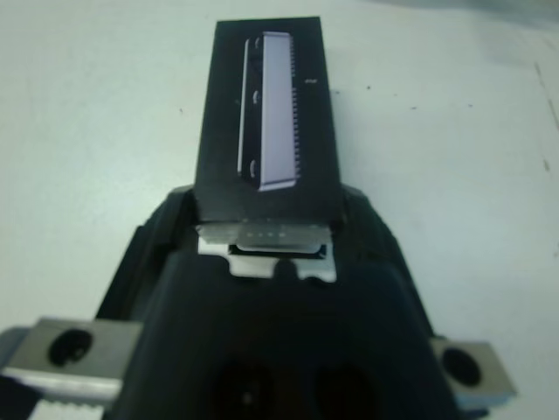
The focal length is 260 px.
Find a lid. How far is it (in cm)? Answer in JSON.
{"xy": [266, 131], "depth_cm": 10.4}
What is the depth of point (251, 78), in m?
0.115
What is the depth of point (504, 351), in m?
0.128
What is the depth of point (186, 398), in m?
0.037
